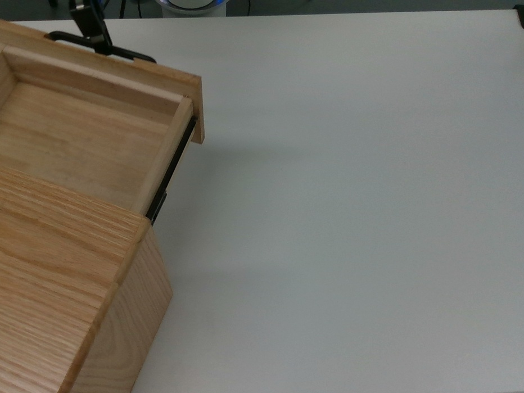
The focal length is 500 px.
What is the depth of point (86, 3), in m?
0.60
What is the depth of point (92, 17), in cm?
62.1
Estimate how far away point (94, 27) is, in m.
0.65
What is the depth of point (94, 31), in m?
0.65
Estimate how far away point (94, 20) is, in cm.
62.6
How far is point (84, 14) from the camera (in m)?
0.61
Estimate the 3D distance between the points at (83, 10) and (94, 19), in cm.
2.2
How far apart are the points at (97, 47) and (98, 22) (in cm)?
5.3
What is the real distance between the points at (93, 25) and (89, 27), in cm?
0.6
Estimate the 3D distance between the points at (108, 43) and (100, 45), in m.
0.01
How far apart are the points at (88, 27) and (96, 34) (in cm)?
2.3
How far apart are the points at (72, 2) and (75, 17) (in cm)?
3.9
